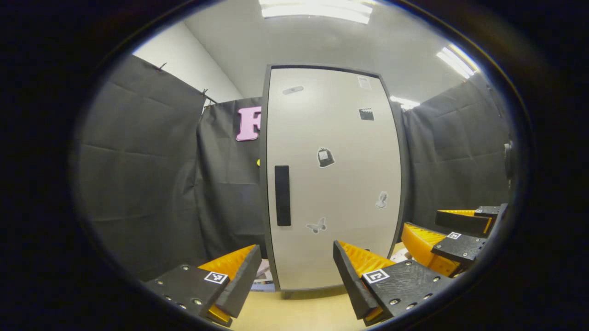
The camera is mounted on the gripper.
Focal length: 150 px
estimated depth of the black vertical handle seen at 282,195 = 370 millimetres.
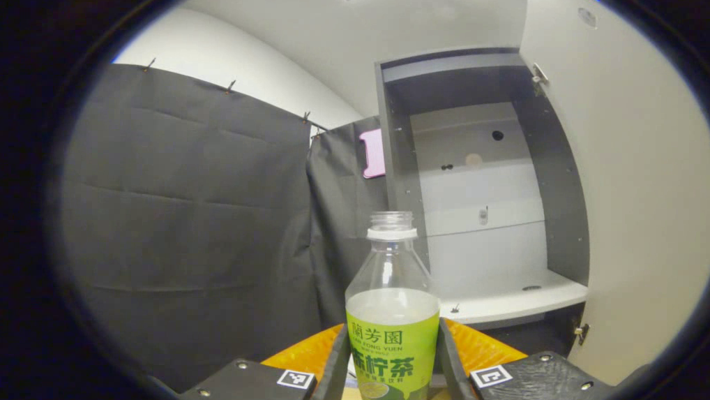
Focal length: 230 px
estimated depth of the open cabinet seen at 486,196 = 587 millimetres.
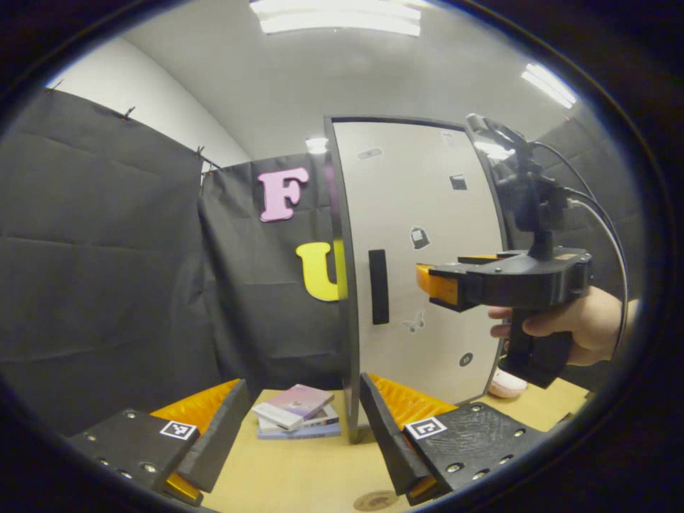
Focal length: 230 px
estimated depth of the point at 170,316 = 801 millimetres.
